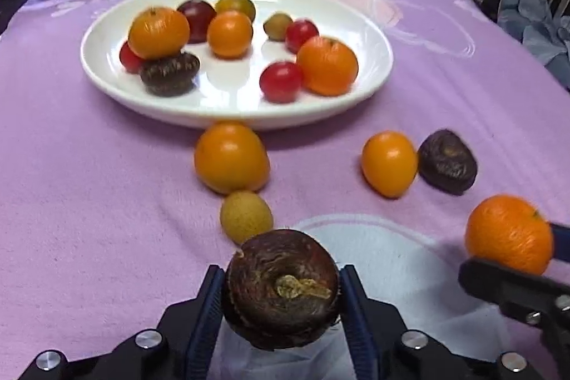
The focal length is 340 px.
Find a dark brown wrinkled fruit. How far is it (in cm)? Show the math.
Location: (280, 277)
Edge pixels: (278, 348), (283, 229)
Apparent size = √((283 − 278)² + (348 − 229)²) = 119 px
Physical size ≈ 4.1 cm
Depth = focal length × physical size ÷ apparent size = 340 × 4.1 ÷ 119 = 11.7 cm
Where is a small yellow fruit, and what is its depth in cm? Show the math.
Location: (246, 215)
Edge pixels: (222, 226), (266, 203)
Apparent size = √((266 − 222)² + (226 − 203)²) = 50 px
Physical size ≈ 2.4 cm
Depth = focal length × physical size ÷ apparent size = 340 × 2.4 ÷ 50 = 16.3 cm
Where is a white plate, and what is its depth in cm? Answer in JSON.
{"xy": [228, 92], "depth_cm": 23.8}
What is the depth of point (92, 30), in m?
0.232
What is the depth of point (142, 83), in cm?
23.2
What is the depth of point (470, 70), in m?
0.325
